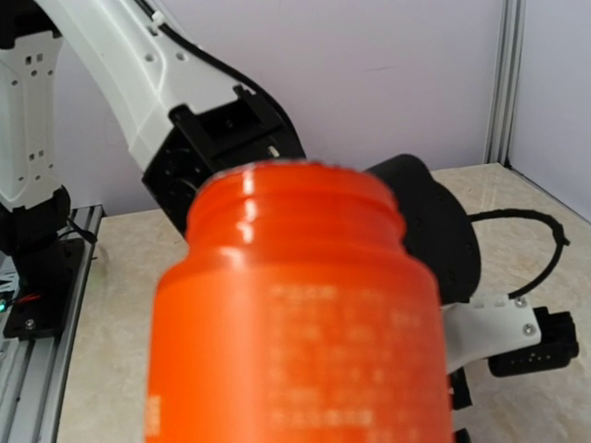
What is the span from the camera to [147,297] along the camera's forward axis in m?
0.534

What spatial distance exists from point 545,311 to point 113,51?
11.17 inches

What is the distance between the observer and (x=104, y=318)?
0.502 meters

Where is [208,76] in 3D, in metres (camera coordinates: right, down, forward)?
(-0.048, -0.080, 0.252)

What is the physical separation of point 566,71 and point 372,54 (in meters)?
0.318

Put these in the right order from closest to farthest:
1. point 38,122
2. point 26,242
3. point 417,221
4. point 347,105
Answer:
point 417,221
point 38,122
point 26,242
point 347,105

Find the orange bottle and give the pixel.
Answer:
[295,314]

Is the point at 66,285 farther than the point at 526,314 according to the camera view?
Yes

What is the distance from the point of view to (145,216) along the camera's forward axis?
71.0cm

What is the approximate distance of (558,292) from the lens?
0.508m

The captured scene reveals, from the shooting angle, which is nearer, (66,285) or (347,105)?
(66,285)

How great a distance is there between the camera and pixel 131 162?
29.03 inches

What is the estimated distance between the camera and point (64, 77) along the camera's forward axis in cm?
65.1

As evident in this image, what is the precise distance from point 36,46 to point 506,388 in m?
0.500

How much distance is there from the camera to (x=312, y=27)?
0.704 meters

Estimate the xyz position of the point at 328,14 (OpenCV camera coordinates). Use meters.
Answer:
(0.052, -0.323, 0.701)

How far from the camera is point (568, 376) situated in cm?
39.8

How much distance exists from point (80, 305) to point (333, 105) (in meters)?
0.498
